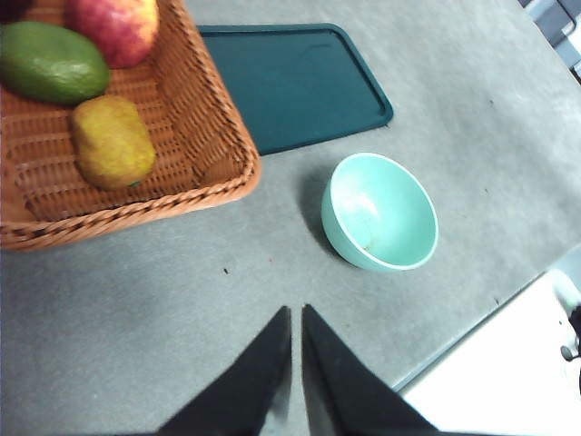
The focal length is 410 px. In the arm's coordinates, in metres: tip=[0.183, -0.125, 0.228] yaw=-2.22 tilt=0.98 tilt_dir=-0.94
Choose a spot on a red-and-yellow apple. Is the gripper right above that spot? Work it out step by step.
Red-and-yellow apple: pixel (117, 27)
Going straight down, the gripper lands at: (182, 413)
Error right in the picture ≈ -0.100 m
Error up in the picture ≈ 0.258 m
Picture right, in the arm's axes = (cos(yaw), sin(yaw)) = (cos(-2.22), sin(-2.22)) = (-0.605, -0.797)
Picture up, in the arm's axes = (-sin(yaw), cos(yaw)) = (0.797, -0.605)
Move = error right · picture right + error up · picture up = -0.100 · (-0.605, -0.797) + 0.258 · (0.797, -0.605) = (0.266, -0.076) m
Target = tip + move = (0.183, -0.125) + (0.266, -0.076) = (0.449, -0.201) m
Length of the move = √(0.266² + (-0.076)²) = 0.277 m
Lined up (within 0.02 m)? 0.277 ≥ 0.02, so no
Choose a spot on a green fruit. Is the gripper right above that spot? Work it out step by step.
Green fruit: pixel (52, 62)
Going straight down, the gripper lands at: (182, 413)
Error right in the picture ≈ -0.134 m
Error up in the picture ≈ 0.211 m
Picture right, in the arm's axes = (cos(yaw), sin(yaw)) = (cos(-2.22), sin(-2.22)) = (-0.605, -0.797)
Picture up, in the arm's axes = (-sin(yaw), cos(yaw)) = (0.797, -0.605)
Move = error right · picture right + error up · picture up = -0.134 · (-0.605, -0.797) + 0.211 · (0.797, -0.605) = (0.249, -0.021) m
Target = tip + move = (0.183, -0.125) + (0.249, -0.021) = (0.432, -0.146) m
Length of the move = √(0.249² + (-0.021)²) = 0.250 m
Lined up (within 0.02 m)? 0.250 ≥ 0.02, so no
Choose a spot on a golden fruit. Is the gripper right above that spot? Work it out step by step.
Golden fruit: pixel (113, 140)
Going straight down, the gripper lands at: (182, 413)
Error right in the picture ≈ -0.082 m
Error up in the picture ≈ 0.164 m
Picture right, in the arm's axes = (cos(yaw), sin(yaw)) = (cos(-2.22), sin(-2.22)) = (-0.605, -0.797)
Picture up, in the arm's axes = (-sin(yaw), cos(yaw)) = (0.797, -0.605)
Move = error right · picture right + error up · picture up = -0.082 · (-0.605, -0.797) + 0.164 · (0.797, -0.605) = (0.180, -0.034) m
Target = tip + move = (0.183, -0.125) + (0.180, -0.034) = (0.363, -0.159) m
Length of the move = √(0.180² + (-0.034)²) = 0.183 m
Lined up (within 0.02 m)? 0.183 ≥ 0.02, so no
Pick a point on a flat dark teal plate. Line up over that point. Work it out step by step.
Flat dark teal plate: pixel (291, 81)
Going straight down, the gripper lands at: (182, 413)
Error right in the picture ≈ 0.072 m
Error up in the picture ≈ 0.352 m
Picture right, in the arm's axes = (cos(yaw), sin(yaw)) = (cos(-2.22), sin(-2.22)) = (-0.605, -0.797)
Picture up, in the arm's axes = (-sin(yaw), cos(yaw)) = (0.797, -0.605)
Move = error right · picture right + error up · picture up = 0.072 · (-0.605, -0.797) + 0.352 · (0.797, -0.605) = (0.237, -0.270) m
Target = tip + move = (0.183, -0.125) + (0.237, -0.270) = (0.420, -0.395) m
Length of the move = √(0.237² + (-0.270)²) = 0.359 m
Lined up before the move (within 0.02 m)? 0.359 ≥ 0.02, so no
